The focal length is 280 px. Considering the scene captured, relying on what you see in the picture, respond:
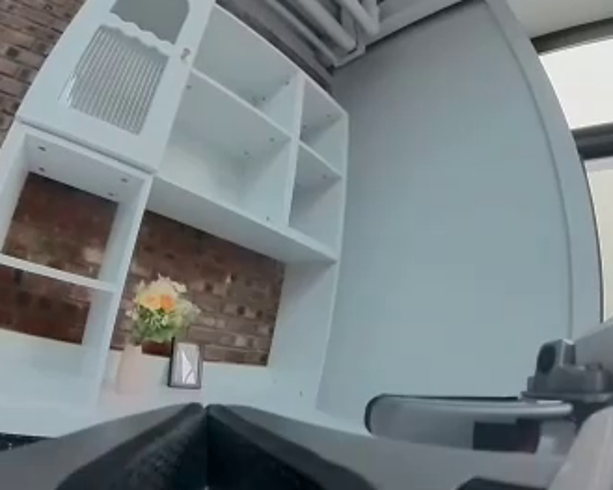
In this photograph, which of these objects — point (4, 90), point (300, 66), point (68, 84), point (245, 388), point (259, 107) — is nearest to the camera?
point (68, 84)

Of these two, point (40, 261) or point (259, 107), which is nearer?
point (40, 261)

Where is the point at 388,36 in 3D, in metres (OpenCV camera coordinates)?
(0.539, -1.168, 1.487)

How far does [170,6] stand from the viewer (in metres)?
0.56

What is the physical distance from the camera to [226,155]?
95.0 cm

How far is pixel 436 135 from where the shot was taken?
110.6 cm

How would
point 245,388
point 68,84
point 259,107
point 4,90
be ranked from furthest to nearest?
point 259,107, point 245,388, point 4,90, point 68,84

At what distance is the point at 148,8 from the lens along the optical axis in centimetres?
50.5

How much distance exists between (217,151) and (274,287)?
0.60 metres

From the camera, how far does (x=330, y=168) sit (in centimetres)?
103.8

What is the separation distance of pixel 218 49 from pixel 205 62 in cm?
6.9

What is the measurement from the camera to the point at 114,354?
0.58 metres

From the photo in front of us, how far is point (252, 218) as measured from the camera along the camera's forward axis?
709 millimetres

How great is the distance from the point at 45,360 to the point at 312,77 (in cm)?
188.4

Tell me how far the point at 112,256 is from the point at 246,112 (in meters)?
0.55

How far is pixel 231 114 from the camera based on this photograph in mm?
771

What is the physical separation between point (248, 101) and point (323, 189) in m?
0.45

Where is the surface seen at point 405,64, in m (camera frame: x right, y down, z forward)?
(0.538, -0.881, 1.340)

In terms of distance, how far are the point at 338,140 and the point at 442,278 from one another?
2.123 feet

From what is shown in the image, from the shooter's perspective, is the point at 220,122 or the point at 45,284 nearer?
the point at 45,284

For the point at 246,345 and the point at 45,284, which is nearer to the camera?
the point at 45,284

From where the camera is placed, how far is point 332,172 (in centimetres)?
106.3

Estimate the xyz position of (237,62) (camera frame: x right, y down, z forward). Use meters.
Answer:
(-0.198, -0.639, 0.873)
